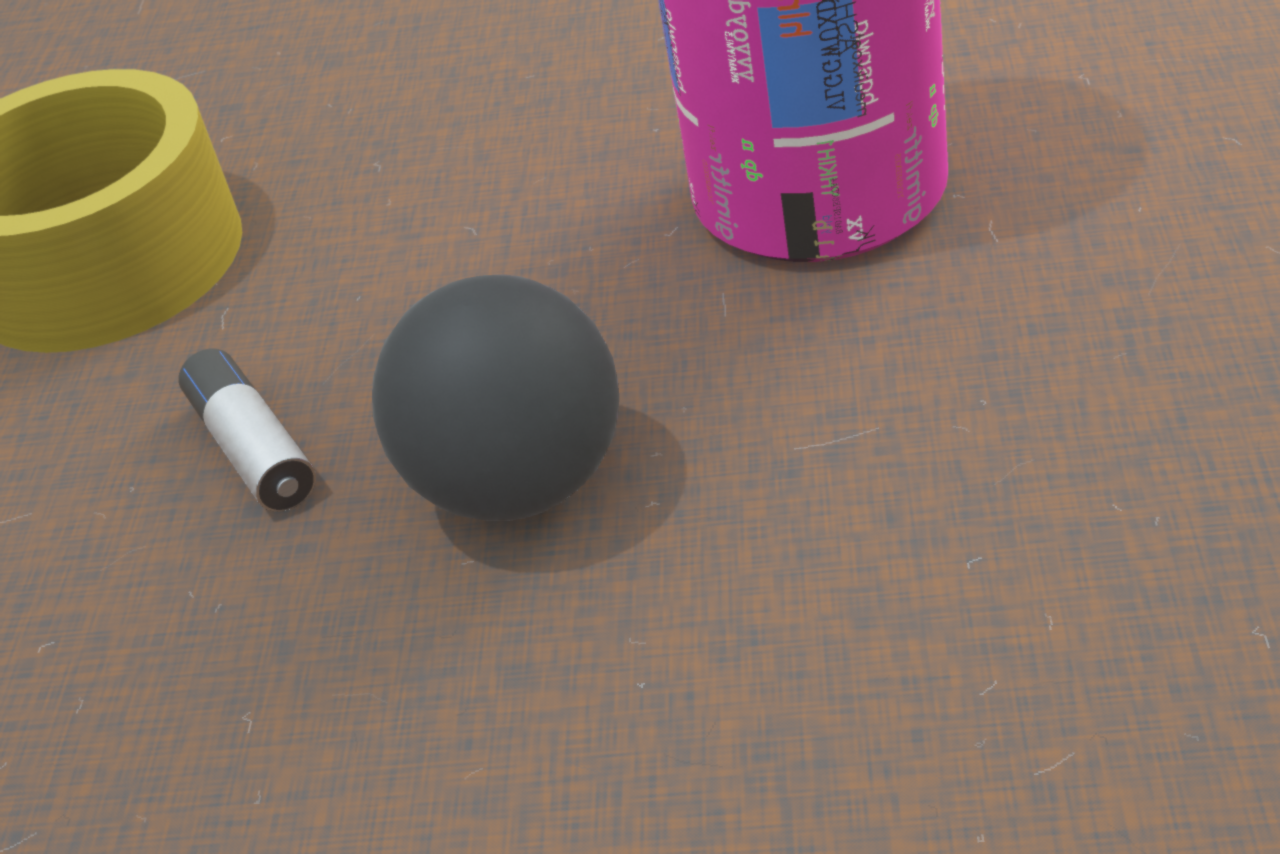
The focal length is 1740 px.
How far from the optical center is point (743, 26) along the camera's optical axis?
1.604ft

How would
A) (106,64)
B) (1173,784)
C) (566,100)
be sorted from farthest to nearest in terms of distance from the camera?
(106,64)
(566,100)
(1173,784)

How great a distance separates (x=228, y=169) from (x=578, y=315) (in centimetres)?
23.9

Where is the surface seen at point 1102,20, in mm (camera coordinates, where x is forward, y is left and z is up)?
(625, -166, 146)

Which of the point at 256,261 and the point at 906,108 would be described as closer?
the point at 906,108

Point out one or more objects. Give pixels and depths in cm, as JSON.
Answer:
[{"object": "battery", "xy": [247, 430], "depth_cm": 50.2}]

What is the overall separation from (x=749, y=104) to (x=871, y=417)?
9.8 centimetres

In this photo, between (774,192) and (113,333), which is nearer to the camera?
(774,192)

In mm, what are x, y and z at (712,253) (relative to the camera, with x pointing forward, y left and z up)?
(559, -23, 56)

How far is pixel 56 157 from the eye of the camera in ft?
2.040

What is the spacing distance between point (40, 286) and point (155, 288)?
36 millimetres

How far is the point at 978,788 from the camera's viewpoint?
0.395 metres

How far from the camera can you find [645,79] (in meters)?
0.645

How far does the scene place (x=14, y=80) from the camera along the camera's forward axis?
72.3cm

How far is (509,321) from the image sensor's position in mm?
444

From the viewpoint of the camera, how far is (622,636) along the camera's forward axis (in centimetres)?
44.6

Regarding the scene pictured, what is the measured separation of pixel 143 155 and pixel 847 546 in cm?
31.4

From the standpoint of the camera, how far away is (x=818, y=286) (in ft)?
1.766
